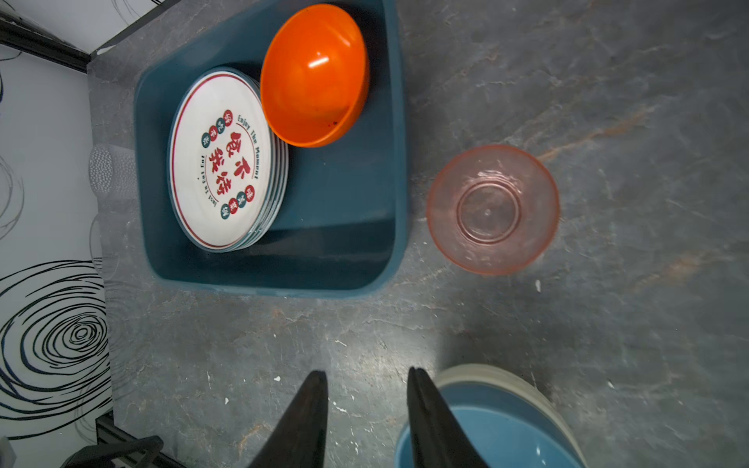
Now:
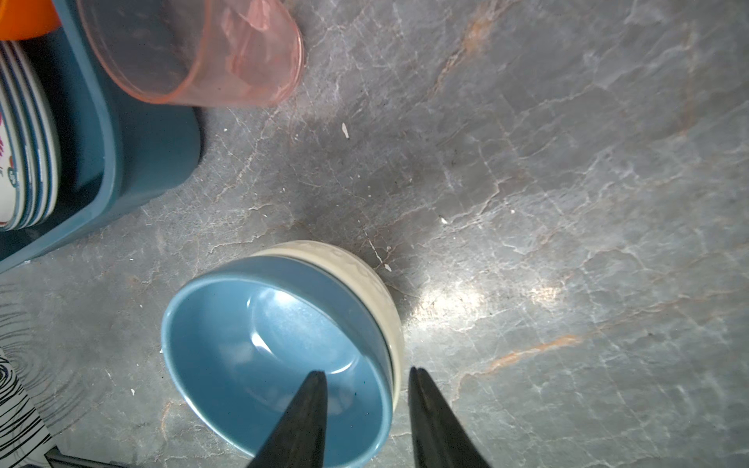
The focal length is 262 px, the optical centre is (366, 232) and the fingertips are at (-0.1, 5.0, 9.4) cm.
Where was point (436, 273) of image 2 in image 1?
[590, 422]
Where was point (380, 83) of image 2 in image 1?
[582, 266]
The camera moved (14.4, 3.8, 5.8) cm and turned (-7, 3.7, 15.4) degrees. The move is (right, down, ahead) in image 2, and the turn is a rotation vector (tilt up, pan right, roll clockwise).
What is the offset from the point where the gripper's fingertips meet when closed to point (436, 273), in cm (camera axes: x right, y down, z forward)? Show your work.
Match in image 1: (590, 422)
Lens distortion: small
Without the rotation = (590, 422) rotated by (7, -3.7, -15.4) degrees = (583, 314)
Disparity in x = 583 - 436 = 147 px
Pixels from centre = 583 - 366 = 217 px
Depth = (focal length · move right - pixels from centre · move ahead) / disparity = (262 · 14.4 - 217 · 5.8) / 147 = (3772.8 - 1258.6) / 147 = 2514.2 / 147 = 17.1 cm
Right of the camera ≈ 4.6 cm
Down from the camera ≈ 2.5 cm
Offset = (right, down, depth) - fingertips = (4.6, 2.5, 17.1) - (-0.1, 5.0, 9.4) = (4.7, -2.5, 7.7) cm
Is that point where the fingertips would close? no
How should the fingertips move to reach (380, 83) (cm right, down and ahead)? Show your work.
Match in image 1: (582, 266)
Lens distortion: small
Without the rotation = (582, 266) rotated by (7, -3.7, -15.4) degrees = (553, 180)
Disparity in x = 553 - 380 = 173 px
Pixels from centre = 553 - 366 = 187 px
Depth = (focal length · move right - pixels from centre · move ahead) / disparity = (262 · 14.4 - 187 · 5.8) / 173 = (3772.8 - 1084.6) / 173 = 2688.2 / 173 = 15.5 cm
Right of the camera ≈ 0.8 cm
Down from the camera ≈ -8.3 cm
Offset = (right, down, depth) - fingertips = (0.8, -8.3, 15.5) - (-0.1, 5.0, 9.4) = (0.9, -13.3, 6.1) cm
Is that point where the fingertips would close? no
